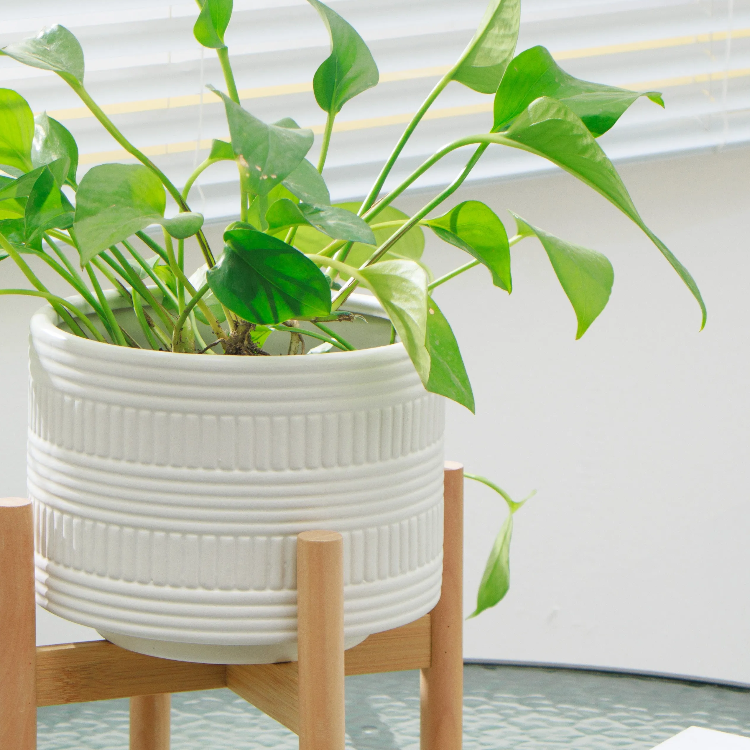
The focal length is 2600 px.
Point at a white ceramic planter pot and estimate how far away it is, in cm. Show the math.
Position in the image: (230, 491)
Opposite edges: (29, 482), (439, 498)
Apparent span = √((439 - 29)² + (498 - 482)²) = 410 px
Real span ≈ 18.5 cm
Depth = focal length × real span / apparent span = 2600 × 18.5 / 410 = 117.3 cm
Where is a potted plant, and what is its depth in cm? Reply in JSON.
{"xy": [234, 323], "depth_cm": 121.4}
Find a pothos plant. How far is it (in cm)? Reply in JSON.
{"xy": [280, 200], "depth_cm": 114.3}
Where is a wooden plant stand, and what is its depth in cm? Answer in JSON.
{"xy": [261, 686], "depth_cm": 123.3}
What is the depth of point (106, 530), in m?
1.18
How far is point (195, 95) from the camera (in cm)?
153.6
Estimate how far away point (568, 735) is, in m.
1.43
